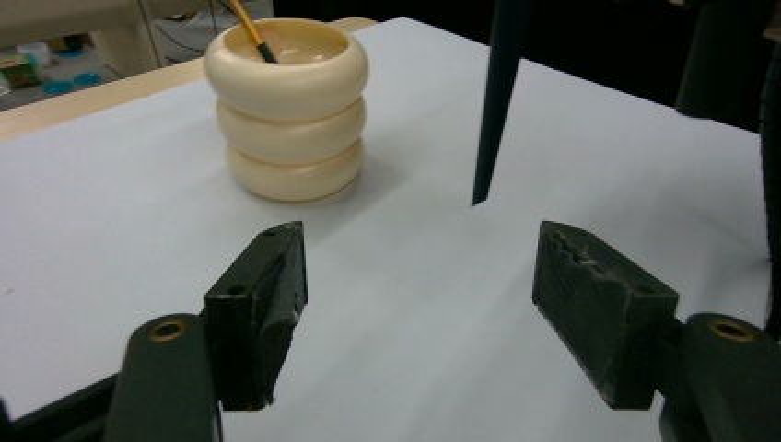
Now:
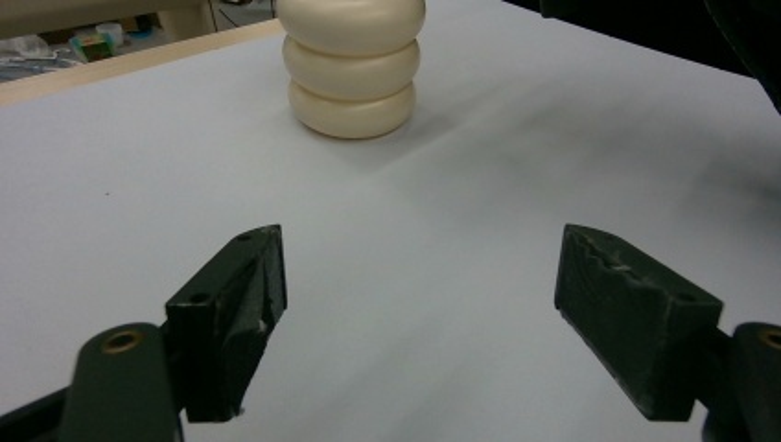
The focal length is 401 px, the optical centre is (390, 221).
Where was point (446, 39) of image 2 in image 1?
[394, 76]
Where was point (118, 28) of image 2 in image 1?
[44, 47]
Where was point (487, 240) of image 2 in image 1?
[446, 312]
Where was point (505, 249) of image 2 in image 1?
[466, 321]
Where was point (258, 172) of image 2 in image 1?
[196, 247]
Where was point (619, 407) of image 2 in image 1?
out of view
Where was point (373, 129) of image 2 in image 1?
[320, 191]
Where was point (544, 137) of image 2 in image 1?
[497, 184]
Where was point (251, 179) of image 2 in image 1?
[188, 257]
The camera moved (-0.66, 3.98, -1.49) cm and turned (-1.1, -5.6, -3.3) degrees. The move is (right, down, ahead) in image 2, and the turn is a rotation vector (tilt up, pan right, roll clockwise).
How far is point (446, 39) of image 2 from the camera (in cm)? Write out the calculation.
In image 1: (394, 76)
Lens distortion: small
Corrected for the turn = (394, 76) rotated by (1.1, 5.6, 3.3) degrees = (442, 68)
Shift in y = 68 - 39 = 29 px
Pixels from centre = 68 - 221 = -153 px
Depth = (focal length · move down - pixels from centre · move ahead) / shift = (401 · 3.98 - (-153) · (-1.49)) / 29 = (1595.98 - 227.97) / 29 = 1368.01 / 29 = 47.2 cm
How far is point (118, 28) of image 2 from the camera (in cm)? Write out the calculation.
In image 1: (44, 47)
Lens distortion: small
Corrected for the turn = (44, 47) rotated by (1.1, 5.6, 3.3) degrees = (114, 34)
Shift in y = 34 - 28 = 6 px, too small to triangulate
Estimated depth ≈ 190.6 cm
